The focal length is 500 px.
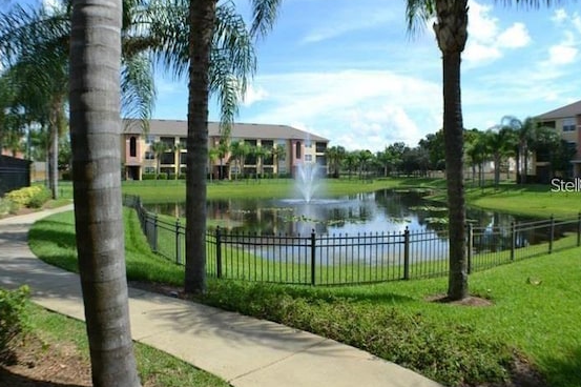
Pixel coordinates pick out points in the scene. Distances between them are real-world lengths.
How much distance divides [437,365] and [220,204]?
115 ft

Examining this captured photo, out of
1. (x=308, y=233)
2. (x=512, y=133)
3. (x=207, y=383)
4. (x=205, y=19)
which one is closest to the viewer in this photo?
(x=207, y=383)

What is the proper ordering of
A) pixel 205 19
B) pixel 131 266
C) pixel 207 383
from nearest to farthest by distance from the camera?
pixel 207 383 → pixel 205 19 → pixel 131 266

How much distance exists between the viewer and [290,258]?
54.2ft

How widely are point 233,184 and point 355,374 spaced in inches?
2597

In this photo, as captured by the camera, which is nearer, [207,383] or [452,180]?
[207,383]

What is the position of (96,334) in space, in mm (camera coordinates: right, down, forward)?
(-1396, 1014, 3626)

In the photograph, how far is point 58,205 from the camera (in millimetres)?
26057

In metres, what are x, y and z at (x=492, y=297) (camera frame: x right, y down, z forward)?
(3.42, 1.75, 8.50)

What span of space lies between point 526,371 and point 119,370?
13.5 ft

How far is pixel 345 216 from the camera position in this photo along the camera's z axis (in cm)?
2971

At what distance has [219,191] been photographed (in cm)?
5538

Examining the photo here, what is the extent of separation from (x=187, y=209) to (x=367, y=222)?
19.1 m

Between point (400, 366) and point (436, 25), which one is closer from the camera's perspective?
point (400, 366)

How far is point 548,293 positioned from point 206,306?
5911mm

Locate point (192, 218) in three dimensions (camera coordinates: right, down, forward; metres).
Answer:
(-1.51, 0.38, 7.78)

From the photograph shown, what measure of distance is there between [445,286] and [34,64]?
10.6 metres

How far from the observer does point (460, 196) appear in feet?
27.1

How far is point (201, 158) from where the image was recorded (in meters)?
7.70

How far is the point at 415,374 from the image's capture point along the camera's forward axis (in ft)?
15.7

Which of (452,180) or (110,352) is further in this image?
(452,180)

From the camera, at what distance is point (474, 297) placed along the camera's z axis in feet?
27.9

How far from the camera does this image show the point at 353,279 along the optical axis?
11548 mm
